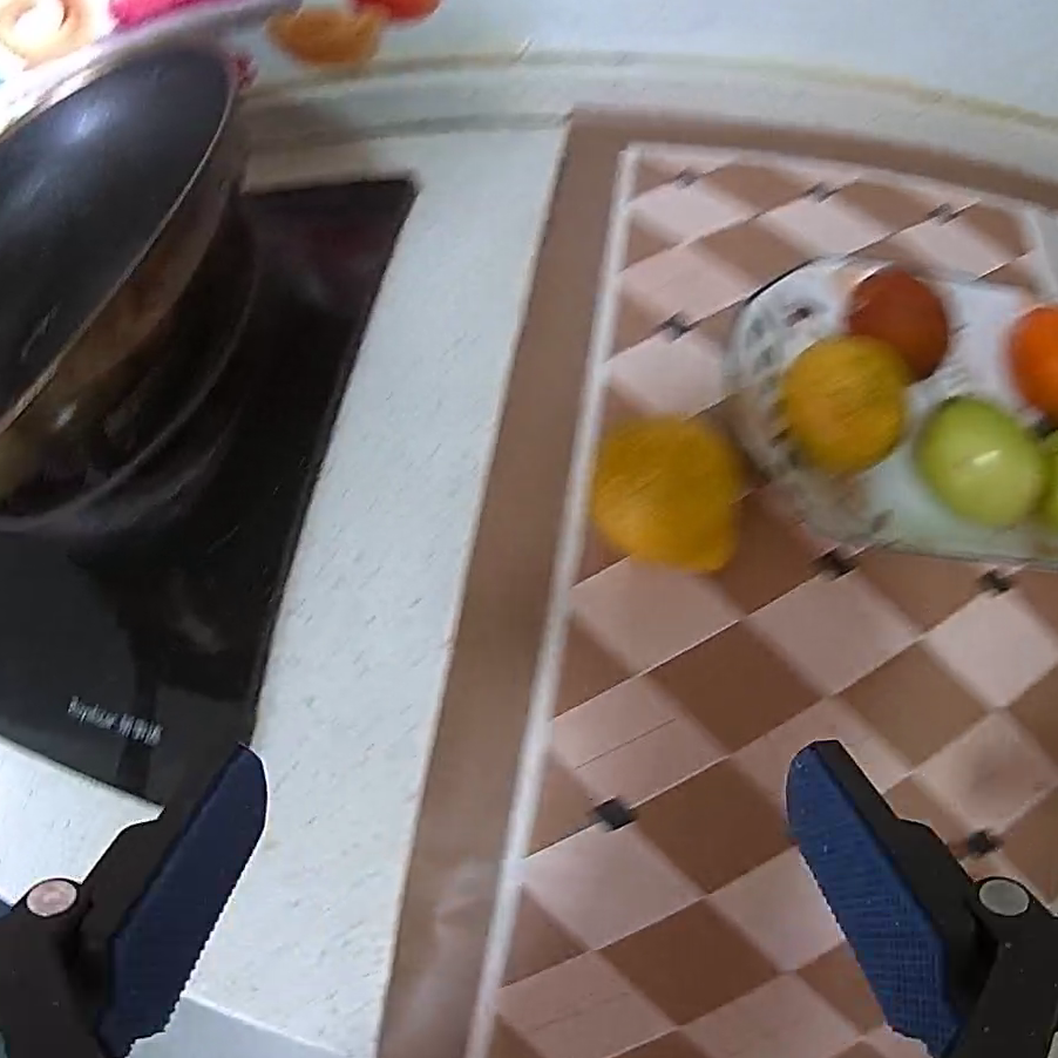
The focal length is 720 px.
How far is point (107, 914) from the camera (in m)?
0.07
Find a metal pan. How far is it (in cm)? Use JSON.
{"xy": [25, 302], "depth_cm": 36.9}
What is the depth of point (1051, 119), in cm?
32.5
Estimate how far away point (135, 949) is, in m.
0.07
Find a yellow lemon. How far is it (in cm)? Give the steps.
Pixel: (670, 482)
Edge pixels: (657, 562), (677, 418)
Size in the image = √((677 - 657)² + (562 - 418)²) = 145 px
Actual size ≈ 5.8 cm
Distance = focal length × actual size / size in the image = 720 × 5.8 / 145 = 28.8 cm
